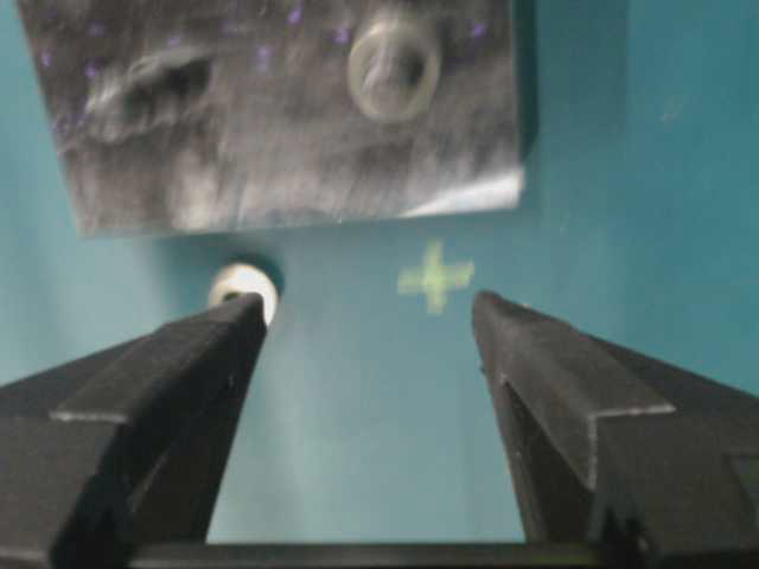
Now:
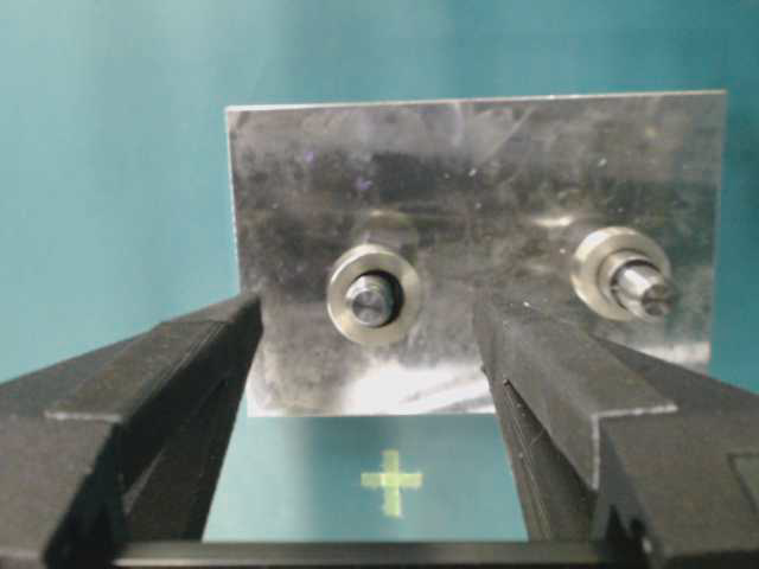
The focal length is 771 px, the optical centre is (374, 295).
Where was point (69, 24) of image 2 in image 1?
out of view
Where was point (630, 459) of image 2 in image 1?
on the gripper
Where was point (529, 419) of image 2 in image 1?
on the gripper
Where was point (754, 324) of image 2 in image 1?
[586, 113]
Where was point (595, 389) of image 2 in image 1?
on the gripper
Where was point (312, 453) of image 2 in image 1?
[168, 273]
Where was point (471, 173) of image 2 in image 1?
out of view
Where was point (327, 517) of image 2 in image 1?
hidden
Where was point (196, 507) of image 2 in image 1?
on the gripper
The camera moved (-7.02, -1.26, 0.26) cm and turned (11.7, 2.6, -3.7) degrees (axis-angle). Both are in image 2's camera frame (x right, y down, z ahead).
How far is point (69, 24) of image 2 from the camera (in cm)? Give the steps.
In image 1: out of view, so can't triangulate
Estimated depth ≈ 25.5 cm
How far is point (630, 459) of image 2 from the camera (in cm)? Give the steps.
In image 1: it moves with the camera, so can't triangulate
Estimated depth ≈ 8.1 cm
